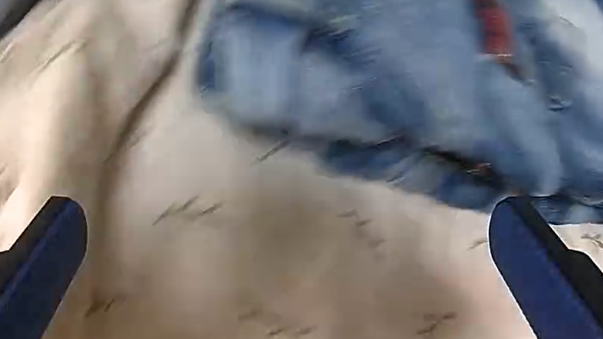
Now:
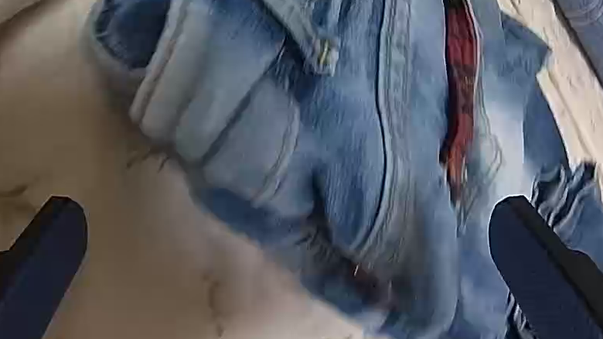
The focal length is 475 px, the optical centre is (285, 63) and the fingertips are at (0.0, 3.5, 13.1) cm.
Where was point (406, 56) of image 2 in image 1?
out of view
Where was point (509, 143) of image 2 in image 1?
[582, 17]
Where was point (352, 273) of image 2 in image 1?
[469, 171]
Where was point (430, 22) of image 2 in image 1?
out of view
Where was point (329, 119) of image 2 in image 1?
[365, 60]
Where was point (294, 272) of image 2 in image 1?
[423, 191]
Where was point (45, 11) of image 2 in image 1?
[163, 87]
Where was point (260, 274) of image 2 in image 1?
[397, 203]
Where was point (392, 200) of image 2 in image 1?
[448, 93]
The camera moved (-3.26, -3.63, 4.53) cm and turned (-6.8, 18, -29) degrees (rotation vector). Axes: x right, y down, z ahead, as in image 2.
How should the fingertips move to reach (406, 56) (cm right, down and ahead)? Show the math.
Match in image 1: out of view, so can't triangulate
Depth ≈ 15.3 cm
Right of the camera = (x − centre x) × depth ÷ focal length = (406 − 285) × 15.3 ÷ 475 = 3.9 cm
Down from the camera = (y − centre y) × depth ÷ focal length = (56 − 63) × 15.3 ÷ 475 = -0.2 cm
From the fingertips = (right, down, depth) − fingertips = (3.9, -0.2, 15.3) − (0.0, 3.5, 13.1) = (3.9, -3.7, 2.2) cm
Between the fingers? no
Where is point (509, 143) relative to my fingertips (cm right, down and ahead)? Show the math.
Match in image 1: (582, 17)
Lens distortion: too large to triangulate
Depth ≈ 27.3 cm
Right of the camera ≈ 14.1 cm
Down from the camera ≈ 5.0 cm
From the fingertips = (right, down, depth) − fingertips = (14.1, 5.0, 27.3) − (0.0, 3.5, 13.1) = (14.1, 1.5, 14.2) cm
Between the fingers? no
